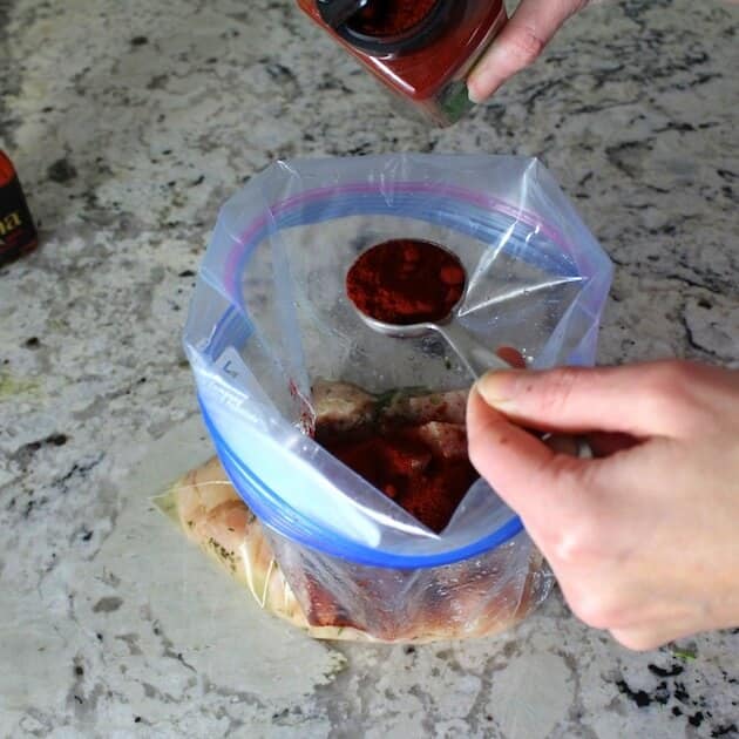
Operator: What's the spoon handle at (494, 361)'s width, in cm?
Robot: That'd be about 1.2 cm.
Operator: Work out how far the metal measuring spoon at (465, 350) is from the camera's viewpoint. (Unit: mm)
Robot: Depth: 527 mm.
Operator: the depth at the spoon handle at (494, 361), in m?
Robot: The depth is 0.516 m.
